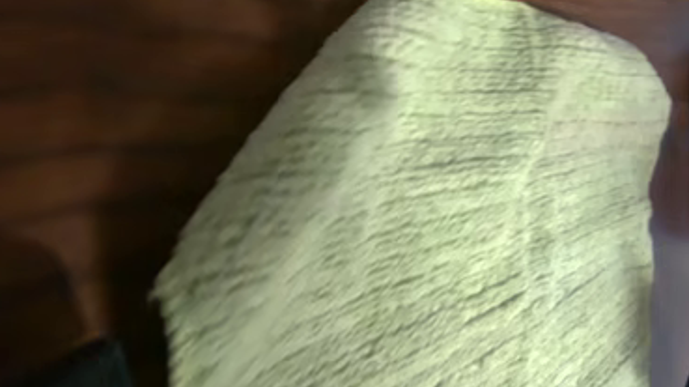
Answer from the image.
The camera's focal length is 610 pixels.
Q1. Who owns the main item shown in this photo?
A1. The owner cannot be determined from the photo.

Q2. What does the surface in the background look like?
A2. It is a dark reddish-brown surface that resembles wood.

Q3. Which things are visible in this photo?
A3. A pale, textured cloth, a dark brown surface and a black object at the lower left edge are visible.

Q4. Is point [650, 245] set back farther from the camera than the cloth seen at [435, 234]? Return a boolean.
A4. True

